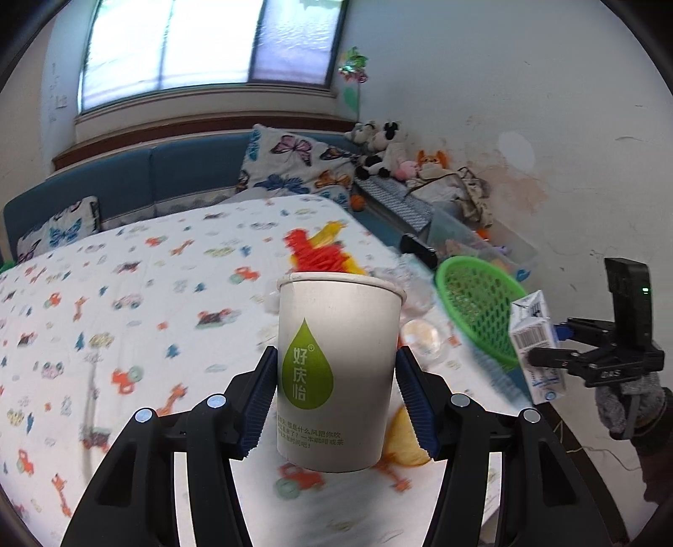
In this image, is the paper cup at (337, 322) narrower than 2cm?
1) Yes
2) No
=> 2
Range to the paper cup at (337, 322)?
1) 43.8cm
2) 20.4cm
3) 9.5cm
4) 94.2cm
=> 3
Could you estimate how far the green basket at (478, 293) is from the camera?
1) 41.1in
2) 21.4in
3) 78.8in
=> 2
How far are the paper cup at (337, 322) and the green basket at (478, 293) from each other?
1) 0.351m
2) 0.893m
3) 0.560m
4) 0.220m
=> 3
